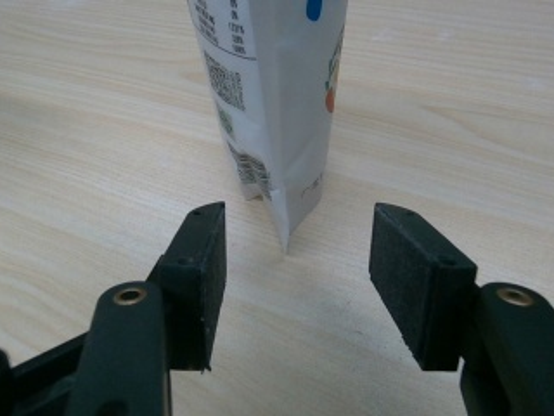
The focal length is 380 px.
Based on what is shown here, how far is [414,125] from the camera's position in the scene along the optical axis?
0.22 m

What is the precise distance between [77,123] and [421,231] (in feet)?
0.73

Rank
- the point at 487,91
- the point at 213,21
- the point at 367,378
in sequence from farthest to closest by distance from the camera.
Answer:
1. the point at 487,91
2. the point at 367,378
3. the point at 213,21

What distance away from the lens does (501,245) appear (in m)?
0.17

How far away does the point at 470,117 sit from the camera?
0.718ft

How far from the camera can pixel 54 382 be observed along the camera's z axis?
0.207ft

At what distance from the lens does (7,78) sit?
0.880 feet

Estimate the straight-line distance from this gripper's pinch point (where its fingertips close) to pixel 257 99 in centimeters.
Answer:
4.1

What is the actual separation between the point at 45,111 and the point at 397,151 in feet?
0.73

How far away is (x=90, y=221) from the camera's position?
0.18 m

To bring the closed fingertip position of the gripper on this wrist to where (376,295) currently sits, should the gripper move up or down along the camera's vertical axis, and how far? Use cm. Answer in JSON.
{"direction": "down", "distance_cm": 2.9}

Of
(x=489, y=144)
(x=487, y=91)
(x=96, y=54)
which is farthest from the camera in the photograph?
(x=96, y=54)

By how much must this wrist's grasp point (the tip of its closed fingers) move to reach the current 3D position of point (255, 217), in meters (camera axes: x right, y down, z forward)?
(-0.017, -0.002, 0.069)

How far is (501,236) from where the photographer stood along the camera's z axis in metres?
0.17

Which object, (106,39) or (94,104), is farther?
(106,39)

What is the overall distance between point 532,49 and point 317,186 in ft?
0.67

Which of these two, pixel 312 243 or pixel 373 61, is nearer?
pixel 312 243

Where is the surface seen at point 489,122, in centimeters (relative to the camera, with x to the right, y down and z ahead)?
(12.0, -4.9, 21.5)

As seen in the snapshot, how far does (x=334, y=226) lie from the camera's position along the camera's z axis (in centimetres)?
17.7

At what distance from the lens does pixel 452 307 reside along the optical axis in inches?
2.90

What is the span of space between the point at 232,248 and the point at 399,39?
0.20 meters

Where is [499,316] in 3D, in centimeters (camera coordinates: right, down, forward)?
(3.7, 1.8, 6.4)

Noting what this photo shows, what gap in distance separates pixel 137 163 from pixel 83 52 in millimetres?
141

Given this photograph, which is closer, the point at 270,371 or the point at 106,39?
the point at 270,371

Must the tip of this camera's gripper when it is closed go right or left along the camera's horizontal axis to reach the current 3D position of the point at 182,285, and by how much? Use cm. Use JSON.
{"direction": "left", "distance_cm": 2.4}

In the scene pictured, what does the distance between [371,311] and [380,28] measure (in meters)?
0.22

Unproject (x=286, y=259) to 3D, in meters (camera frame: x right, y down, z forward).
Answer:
(0.004, 0.023, 0.167)
